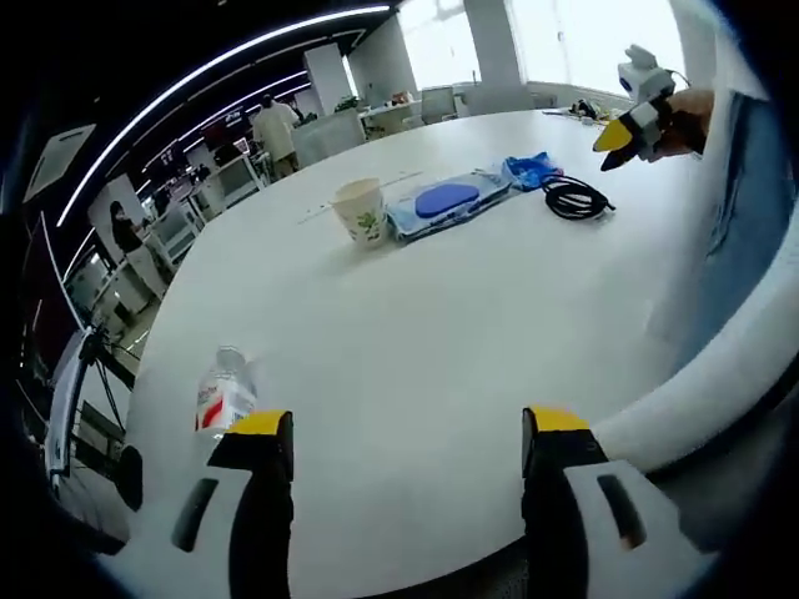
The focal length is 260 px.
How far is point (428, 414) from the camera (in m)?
0.184
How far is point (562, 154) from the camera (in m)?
0.510
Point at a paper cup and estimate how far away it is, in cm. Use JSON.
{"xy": [358, 205], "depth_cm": 30.7}
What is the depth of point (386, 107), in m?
2.853
